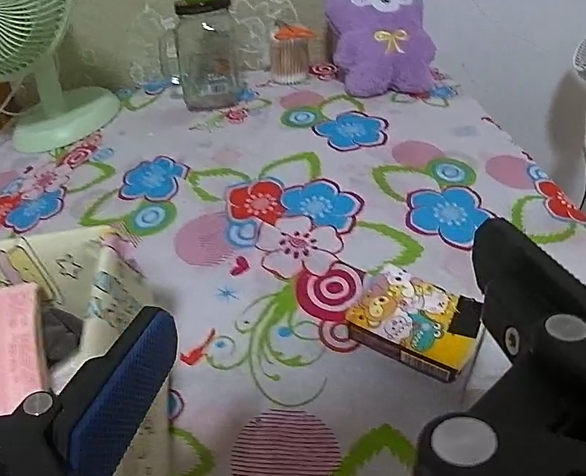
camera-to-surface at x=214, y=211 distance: 39 centimeters.
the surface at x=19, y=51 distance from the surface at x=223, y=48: 26 centimeters.
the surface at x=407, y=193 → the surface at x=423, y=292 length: 14 centimeters.
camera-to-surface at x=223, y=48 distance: 51 centimeters.
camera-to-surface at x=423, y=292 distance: 26 centimeters.
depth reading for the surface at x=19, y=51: 40 centimeters.
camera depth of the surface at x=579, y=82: 71 centimeters.
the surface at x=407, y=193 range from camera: 38 centimeters.
